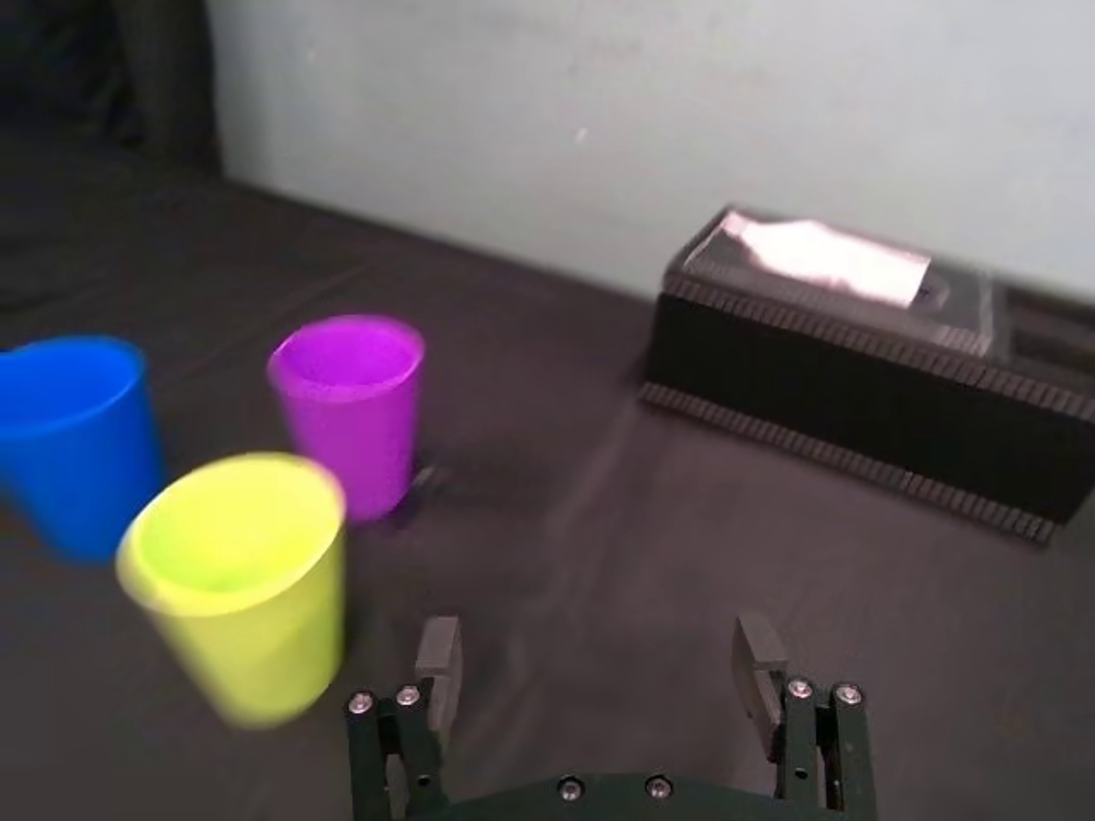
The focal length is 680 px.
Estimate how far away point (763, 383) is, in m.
0.385
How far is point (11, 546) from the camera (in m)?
0.302
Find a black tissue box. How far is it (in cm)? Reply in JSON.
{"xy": [856, 368], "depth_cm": 35.5}
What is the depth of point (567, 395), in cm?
43.3
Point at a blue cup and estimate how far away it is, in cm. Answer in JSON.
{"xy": [74, 440], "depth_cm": 25.8}
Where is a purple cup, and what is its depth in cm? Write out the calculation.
Location: (351, 413)
Endpoints: (283, 410), (416, 423)
Size in pixels = √((416 - 283)² + (423 - 410)²) = 134 px
Real size ≈ 5.8 cm
Depth = focal length × real size / size in pixels = 680 × 5.8 / 134 = 29.4 cm
